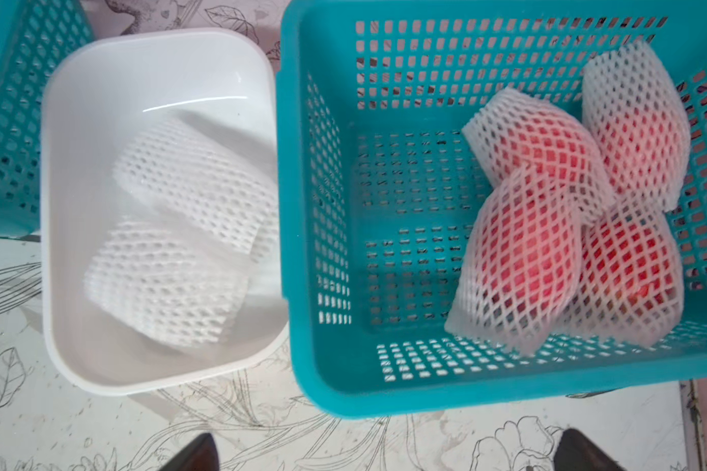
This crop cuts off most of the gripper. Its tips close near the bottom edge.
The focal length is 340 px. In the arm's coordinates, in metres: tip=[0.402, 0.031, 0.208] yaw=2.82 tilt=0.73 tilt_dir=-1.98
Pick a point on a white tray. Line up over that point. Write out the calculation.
White tray: at (144, 79)
Going straight down, the gripper lands at: (375, 406)
Offset right in the picture ≈ -0.196 m
Offset up in the picture ≈ 0.235 m
Picture right, in the arm's axes = (cos(yaw), sin(yaw)) = (cos(2.82), sin(2.82)) = (-0.949, 0.316)
Picture up, in the arm's axes = (-sin(yaw), cos(yaw)) = (-0.316, -0.949)
Move = offset right × picture right + offset up × picture up = -0.196 × (-0.949, 0.316) + 0.235 × (-0.316, -0.949) = (0.112, -0.285) m
Goal = tip + move = (0.402, 0.031) + (0.112, -0.285) = (0.514, -0.254) m
Length of the move = √(0.112² + (-0.285)²) = 0.306 m
Lined up before moving (within 0.02 m)? 0.306 ≥ 0.02, so no
